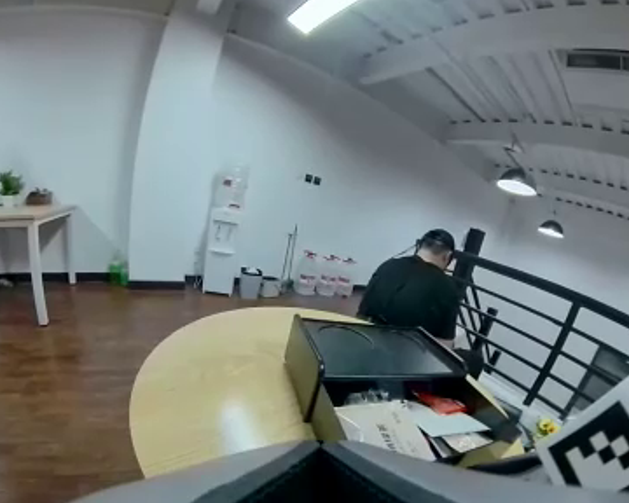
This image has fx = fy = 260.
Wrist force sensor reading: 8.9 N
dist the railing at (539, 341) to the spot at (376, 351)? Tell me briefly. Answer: Around 183 centimetres, point to point.
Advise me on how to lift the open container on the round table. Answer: Support it from underneath with both sides held level so the loose items inside don't spill out.
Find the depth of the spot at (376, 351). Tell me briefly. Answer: About 34 centimetres from the camera.
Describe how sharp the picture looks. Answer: Slightly soft, with wide-angle distortion.
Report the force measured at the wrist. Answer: 8.9 N
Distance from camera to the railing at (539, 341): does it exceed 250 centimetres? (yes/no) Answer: no
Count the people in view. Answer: One person.
